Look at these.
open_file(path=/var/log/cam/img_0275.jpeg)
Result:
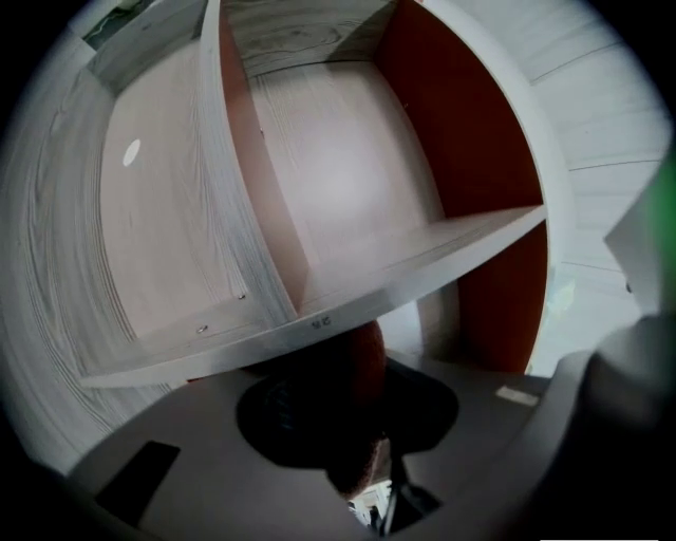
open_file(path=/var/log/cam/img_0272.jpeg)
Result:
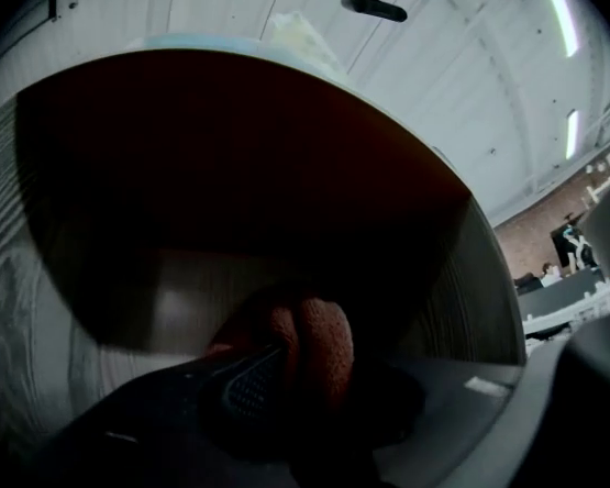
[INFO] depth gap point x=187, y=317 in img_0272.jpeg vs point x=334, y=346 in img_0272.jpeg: 1.0 inches
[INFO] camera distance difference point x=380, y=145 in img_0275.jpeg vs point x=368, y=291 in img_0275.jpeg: 4.7 inches
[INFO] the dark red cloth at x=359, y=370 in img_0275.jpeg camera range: 3.0 inches
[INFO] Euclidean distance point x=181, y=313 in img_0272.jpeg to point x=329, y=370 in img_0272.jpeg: 4.3 inches
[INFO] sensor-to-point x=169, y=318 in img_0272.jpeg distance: 3.8 inches
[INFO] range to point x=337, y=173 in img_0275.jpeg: 6.8 inches
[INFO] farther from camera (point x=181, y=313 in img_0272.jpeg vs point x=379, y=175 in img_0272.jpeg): point x=181, y=313 in img_0272.jpeg
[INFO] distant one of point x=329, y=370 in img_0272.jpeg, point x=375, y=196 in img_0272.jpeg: point x=375, y=196 in img_0272.jpeg
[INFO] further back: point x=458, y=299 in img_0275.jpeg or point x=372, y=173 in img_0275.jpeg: point x=458, y=299 in img_0275.jpeg
